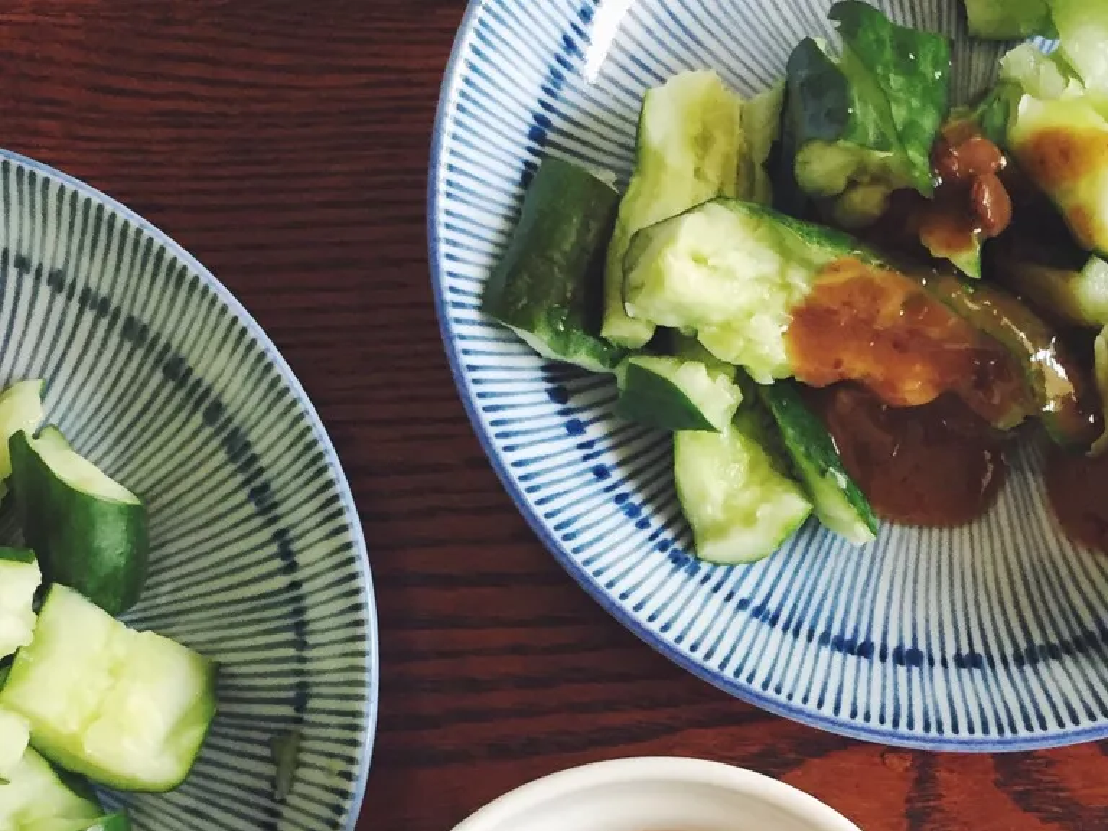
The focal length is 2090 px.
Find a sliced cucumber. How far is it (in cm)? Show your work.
Position in the image: (671, 176)
Endpoints: (608, 338), (714, 72)
Size in the image = sqrt((714 - 608)**2 + (338 - 72)**2) = 286 px
Real size ~ 4.4 cm
Distance = focal length * real size / size in the image = 2090 * 4.4 / 286 = 32.2 cm
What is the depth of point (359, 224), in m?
0.340
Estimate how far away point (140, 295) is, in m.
0.325
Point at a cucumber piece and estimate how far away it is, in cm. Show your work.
Position in the image: (782, 271)
Endpoints: (631, 245), (1076, 375)
Size in the image = sqrt((1076 - 631)**2 + (375 - 245)**2) = 464 px
Real size ~ 7.0 cm
Distance = focal length * real size / size in the image = 2090 * 7.0 / 464 = 31.5 cm
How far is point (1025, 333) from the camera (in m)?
0.323
